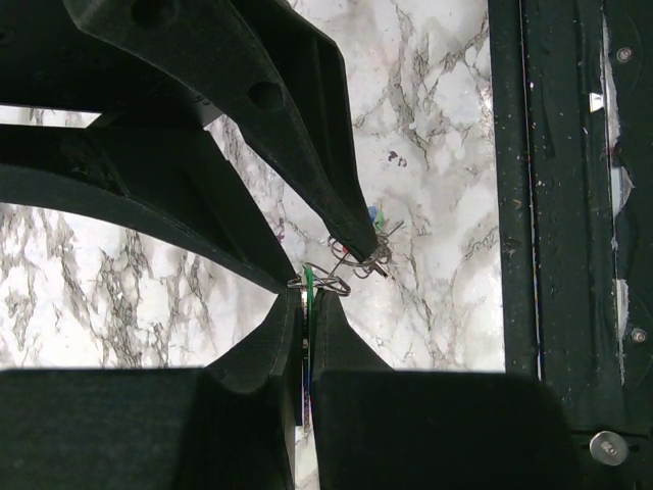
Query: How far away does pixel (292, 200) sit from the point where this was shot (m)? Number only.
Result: 0.400
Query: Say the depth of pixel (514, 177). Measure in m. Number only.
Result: 0.362
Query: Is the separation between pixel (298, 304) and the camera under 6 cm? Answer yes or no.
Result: no
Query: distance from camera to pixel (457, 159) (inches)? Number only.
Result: 14.5
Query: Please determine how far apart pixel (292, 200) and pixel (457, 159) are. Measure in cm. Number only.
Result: 16.2
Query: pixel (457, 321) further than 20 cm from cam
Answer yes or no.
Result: yes
